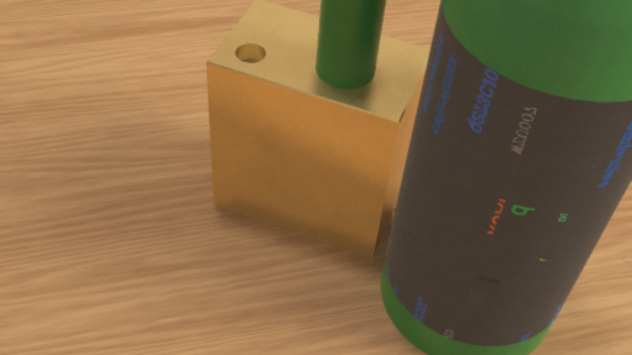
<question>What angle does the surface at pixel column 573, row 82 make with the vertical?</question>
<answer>0°</answer>
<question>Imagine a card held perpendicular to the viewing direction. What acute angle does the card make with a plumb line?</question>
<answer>47°</answer>
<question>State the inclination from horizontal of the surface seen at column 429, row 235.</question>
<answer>90°</answer>
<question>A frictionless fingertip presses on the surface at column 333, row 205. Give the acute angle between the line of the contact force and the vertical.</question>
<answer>90°</answer>
